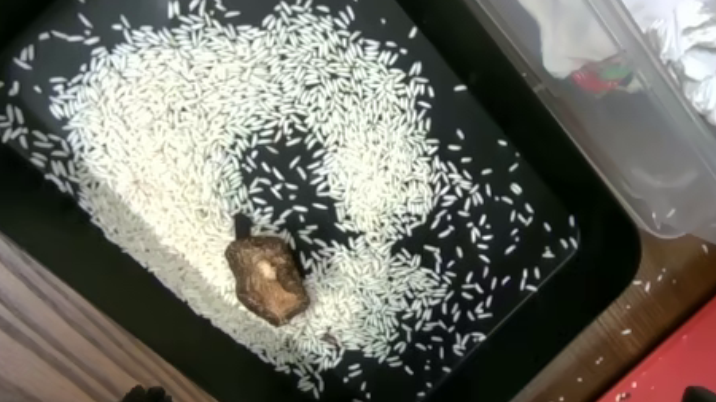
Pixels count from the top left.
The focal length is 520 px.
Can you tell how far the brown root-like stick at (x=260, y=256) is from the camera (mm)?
~225 mm.
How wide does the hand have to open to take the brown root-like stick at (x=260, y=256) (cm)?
~3.0 cm.
